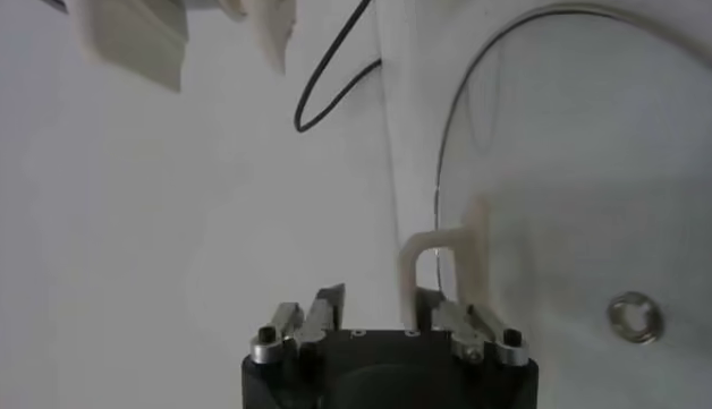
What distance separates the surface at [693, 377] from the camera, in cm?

11 centimetres

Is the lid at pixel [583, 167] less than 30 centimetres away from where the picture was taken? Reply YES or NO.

YES

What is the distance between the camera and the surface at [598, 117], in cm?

14 centimetres

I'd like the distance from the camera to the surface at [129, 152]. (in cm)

46 centimetres

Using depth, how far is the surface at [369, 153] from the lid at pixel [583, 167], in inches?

14 inches

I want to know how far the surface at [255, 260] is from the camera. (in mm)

483 millimetres

